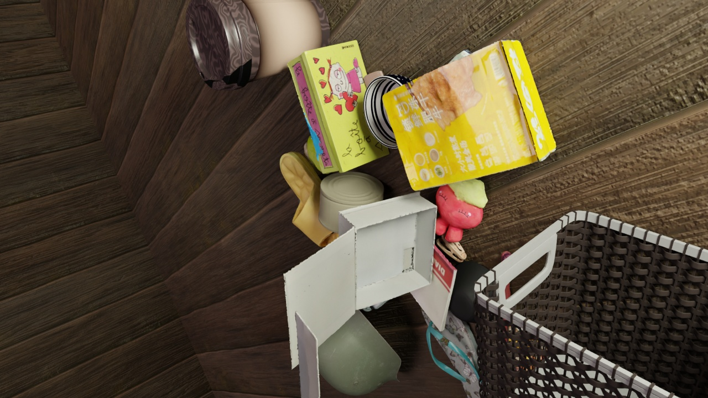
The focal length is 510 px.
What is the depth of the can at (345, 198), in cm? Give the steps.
Edge pixels: (319, 198), (383, 198)
True span ~ 12.6 cm
Apparent span = 383 - 319 = 64 px
Depth = focal length * true span / apparent span = 510 * 12.6 / 64 = 100.4 cm
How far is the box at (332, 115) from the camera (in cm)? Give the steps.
Edge pixels: (319, 48), (353, 169)
True span ~ 23.2 cm
Apparent span = sqrt((353 - 319)**2 + (169 - 48)**2) = 126 px
Depth = focal length * true span / apparent span = 510 * 23.2 / 126 = 93.9 cm
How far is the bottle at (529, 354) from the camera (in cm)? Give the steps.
Edge pixels: (507, 323), (538, 372)
True span ~ 9.4 cm
Apparent span = sqrt((538 - 507)**2 + (372 - 323)**2) = 58 px
Depth = focal length * true span / apparent span = 510 * 9.4 / 58 = 82.7 cm
